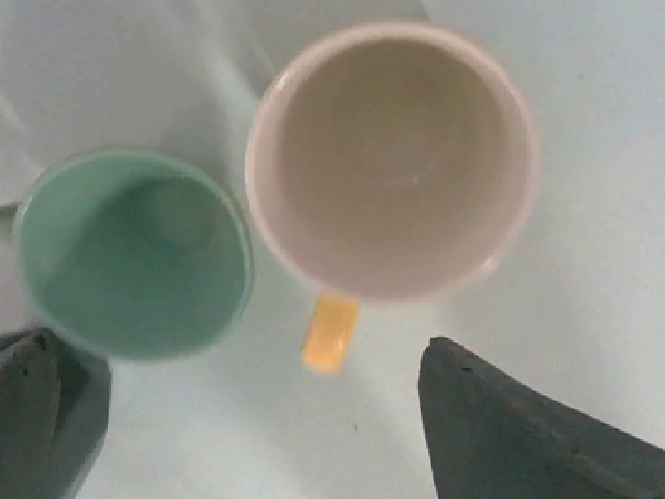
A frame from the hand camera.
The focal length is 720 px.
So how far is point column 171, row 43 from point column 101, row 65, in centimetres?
3.3 cm
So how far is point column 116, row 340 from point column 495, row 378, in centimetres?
19.6 cm
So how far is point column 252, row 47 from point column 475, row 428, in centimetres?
21.6 cm
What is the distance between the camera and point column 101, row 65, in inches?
11.8 in
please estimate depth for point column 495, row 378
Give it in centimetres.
11.8 cm
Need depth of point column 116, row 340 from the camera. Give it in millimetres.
279 mm
